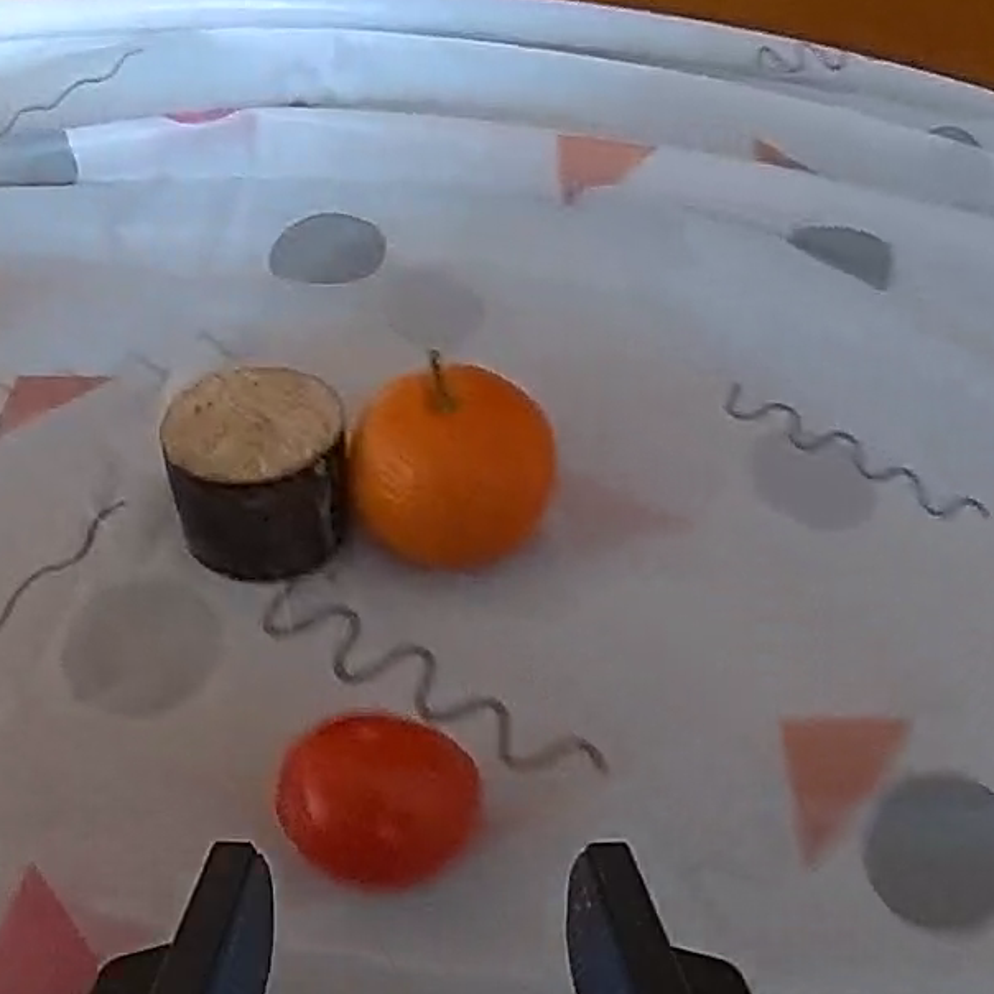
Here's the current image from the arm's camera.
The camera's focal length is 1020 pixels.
**For someone opposite the camera, to bring the dark cut cylinder at (252, 443) closer to the orange at (453, 458), should I say move it to your left or right?**
left

**Which is horizontally closer to the left edge of the image, the orange at (453, 458) or the dark cut cylinder at (252, 443)?**
the dark cut cylinder

**Sliding a ruler held flat across the picture from its top edge downward, which of the red fruit at (379, 800) or the orange at (453, 458) does the ruler reach first?**
the orange

**Starting a slow downward pan at the top of the picture, which would a viewer see before the other: the red fruit at (379, 800) or the orange at (453, 458)?**
the orange

